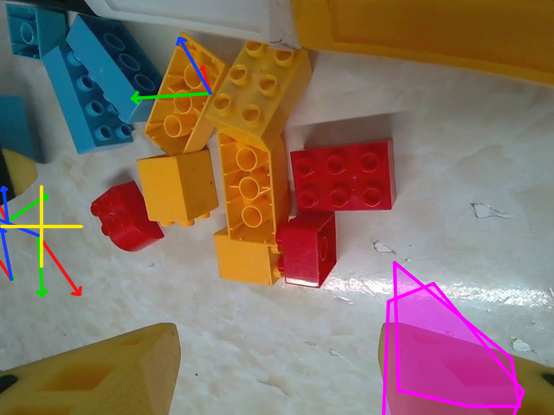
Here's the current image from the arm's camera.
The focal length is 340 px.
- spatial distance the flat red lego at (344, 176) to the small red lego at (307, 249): 40 mm.
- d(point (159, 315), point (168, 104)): 177 mm.
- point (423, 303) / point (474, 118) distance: 99 mm.
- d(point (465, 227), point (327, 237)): 67 mm.
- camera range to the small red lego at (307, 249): 170 mm.
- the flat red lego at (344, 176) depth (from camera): 163 mm.
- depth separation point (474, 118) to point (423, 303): 34 mm.
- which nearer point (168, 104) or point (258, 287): Point (168, 104).
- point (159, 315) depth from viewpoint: 285 mm.
